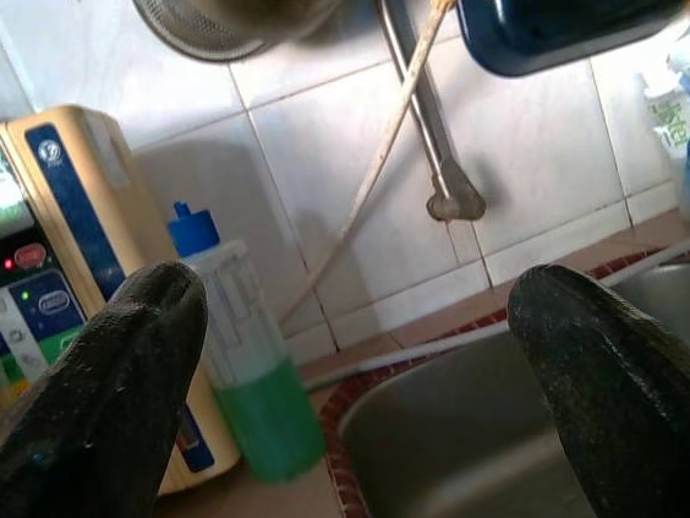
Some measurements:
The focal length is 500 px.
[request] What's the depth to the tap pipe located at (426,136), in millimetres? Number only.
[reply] 517
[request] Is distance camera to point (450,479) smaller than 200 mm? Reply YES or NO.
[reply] NO.
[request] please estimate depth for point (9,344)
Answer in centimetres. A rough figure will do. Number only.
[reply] 32
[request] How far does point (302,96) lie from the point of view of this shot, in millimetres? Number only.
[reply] 513
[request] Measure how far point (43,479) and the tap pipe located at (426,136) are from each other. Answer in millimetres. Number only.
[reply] 502
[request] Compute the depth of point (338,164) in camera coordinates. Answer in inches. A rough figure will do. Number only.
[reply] 21
